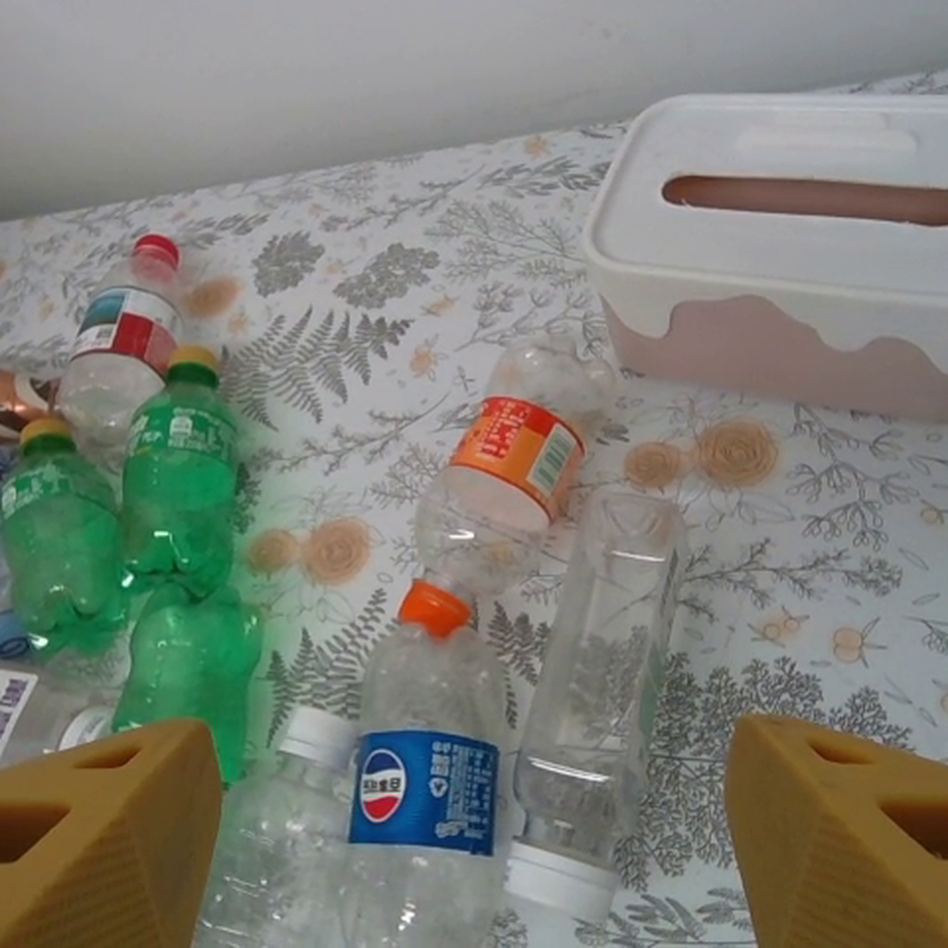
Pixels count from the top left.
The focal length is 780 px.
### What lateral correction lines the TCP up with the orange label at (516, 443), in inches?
Relative to the jaws, the side-to-side position of the orange label at (516, 443) is 0.8 inches right.

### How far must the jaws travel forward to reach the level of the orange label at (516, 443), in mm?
The approach-axis offset between the TCP and the orange label at (516, 443) is 259 millimetres.

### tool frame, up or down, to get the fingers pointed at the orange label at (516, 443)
In the tool frame, the vertical direction toward the orange label at (516, 443) is down.

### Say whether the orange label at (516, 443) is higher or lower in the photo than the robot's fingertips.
In the photo, the orange label at (516, 443) appears higher than the robot's fingertips.

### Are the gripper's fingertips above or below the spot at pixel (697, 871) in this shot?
The gripper's fingertips appear above the spot at pixel (697, 871) in the shot.

